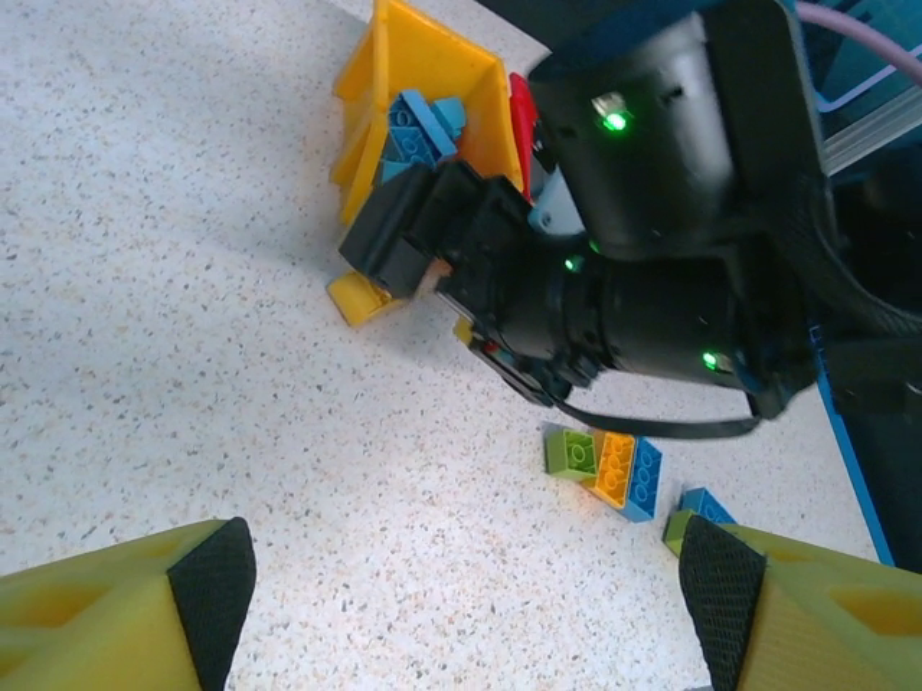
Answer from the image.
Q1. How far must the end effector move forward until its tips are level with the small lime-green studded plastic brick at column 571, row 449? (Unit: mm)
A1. 268mm from the fingertips.

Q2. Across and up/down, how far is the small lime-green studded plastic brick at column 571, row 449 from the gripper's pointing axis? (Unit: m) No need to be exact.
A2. Move 0.08m right and 0.18m down.

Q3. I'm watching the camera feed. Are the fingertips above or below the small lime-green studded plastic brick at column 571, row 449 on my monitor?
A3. In the picture, the fingertips are below the small lime-green studded plastic brick at column 571, row 449.

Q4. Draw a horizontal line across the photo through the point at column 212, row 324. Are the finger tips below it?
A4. Yes.

